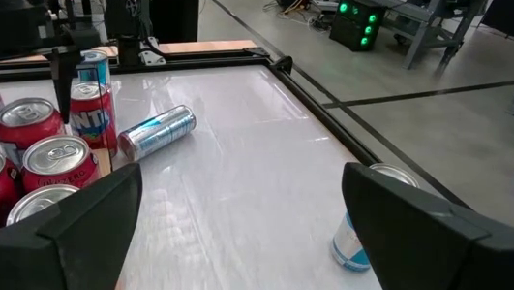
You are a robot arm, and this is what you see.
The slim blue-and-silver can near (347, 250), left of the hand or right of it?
right

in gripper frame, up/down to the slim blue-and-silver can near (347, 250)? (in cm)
22 cm down

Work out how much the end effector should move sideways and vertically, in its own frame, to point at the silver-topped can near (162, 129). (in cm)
10 cm left / 13 cm down

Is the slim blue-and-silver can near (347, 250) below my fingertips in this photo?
yes

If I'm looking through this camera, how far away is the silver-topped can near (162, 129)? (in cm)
around 52 cm

